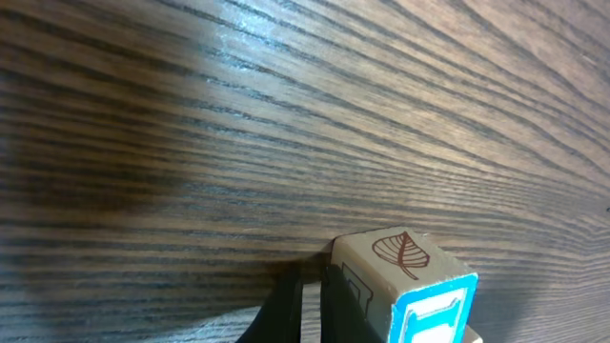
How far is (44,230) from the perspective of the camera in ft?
0.211

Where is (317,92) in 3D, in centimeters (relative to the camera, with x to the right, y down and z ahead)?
(0.3, -2.1, 8.2)

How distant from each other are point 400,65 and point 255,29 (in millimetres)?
44

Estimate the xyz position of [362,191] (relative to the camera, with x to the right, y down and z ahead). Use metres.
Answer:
(0.017, 0.006, 0.098)

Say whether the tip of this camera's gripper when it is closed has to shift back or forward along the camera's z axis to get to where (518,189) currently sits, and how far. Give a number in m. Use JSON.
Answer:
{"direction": "forward", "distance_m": 0.040}

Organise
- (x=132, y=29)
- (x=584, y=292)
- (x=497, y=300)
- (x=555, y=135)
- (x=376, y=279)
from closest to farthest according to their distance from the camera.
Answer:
(x=132, y=29) → (x=376, y=279) → (x=555, y=135) → (x=497, y=300) → (x=584, y=292)

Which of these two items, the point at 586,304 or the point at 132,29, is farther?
the point at 586,304

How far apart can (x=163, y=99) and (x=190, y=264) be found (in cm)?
4.2

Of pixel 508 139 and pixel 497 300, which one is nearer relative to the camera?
pixel 508 139

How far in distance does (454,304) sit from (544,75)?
9.8 cm

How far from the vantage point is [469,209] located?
124mm

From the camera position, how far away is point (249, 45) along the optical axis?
71mm

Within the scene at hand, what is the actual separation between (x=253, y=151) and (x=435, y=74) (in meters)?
0.063

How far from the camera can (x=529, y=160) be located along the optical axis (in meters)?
0.133

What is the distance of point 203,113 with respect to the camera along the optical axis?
0.071m

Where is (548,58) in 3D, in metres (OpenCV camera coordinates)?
(0.094, -0.044, 0.119)

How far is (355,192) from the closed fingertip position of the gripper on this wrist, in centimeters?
3.2

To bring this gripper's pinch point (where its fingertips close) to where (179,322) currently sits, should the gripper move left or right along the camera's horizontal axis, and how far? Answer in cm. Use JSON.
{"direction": "left", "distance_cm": 3.4}

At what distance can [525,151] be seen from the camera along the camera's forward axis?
0.130 m

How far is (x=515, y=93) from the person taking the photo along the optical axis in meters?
0.116

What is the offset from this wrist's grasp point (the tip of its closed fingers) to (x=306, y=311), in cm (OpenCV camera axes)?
(0.1, 1.2, 0.7)

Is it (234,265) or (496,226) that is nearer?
(234,265)

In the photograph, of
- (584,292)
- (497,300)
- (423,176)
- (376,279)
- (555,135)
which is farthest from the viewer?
(584,292)

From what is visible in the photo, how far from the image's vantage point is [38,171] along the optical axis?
6.1cm

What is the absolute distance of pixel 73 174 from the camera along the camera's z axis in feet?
0.209

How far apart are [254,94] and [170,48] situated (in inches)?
0.80
